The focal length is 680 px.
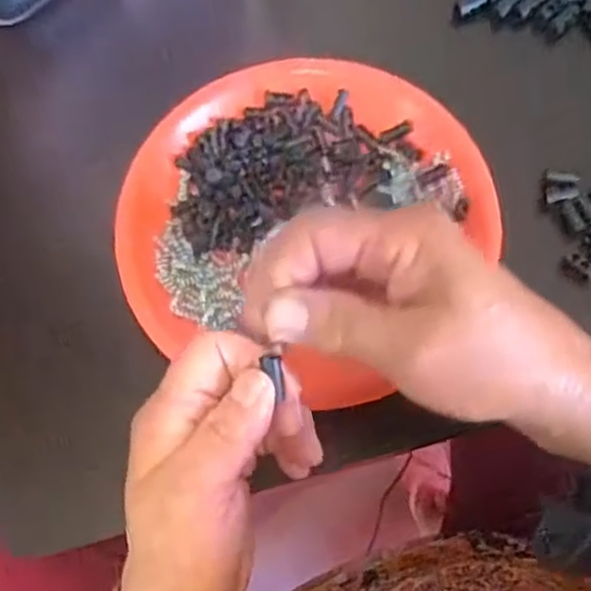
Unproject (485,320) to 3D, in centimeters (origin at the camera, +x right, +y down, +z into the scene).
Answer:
(6.7, 1.1, 24.1)

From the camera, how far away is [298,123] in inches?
16.19

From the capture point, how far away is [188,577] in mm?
234

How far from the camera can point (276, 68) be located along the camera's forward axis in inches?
16.15

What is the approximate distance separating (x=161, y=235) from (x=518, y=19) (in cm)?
25.1

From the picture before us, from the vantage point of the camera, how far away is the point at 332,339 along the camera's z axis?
0.252m

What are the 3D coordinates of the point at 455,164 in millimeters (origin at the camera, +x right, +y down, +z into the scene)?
(87, -65, 388)

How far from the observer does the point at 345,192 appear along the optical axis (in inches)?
15.76

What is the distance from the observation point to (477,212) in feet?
1.216

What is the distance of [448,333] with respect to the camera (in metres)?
0.241

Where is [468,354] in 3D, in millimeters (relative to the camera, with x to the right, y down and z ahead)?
(62, 23, 243)

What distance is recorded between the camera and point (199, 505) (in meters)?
0.237

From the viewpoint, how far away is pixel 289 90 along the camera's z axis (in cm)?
41.2
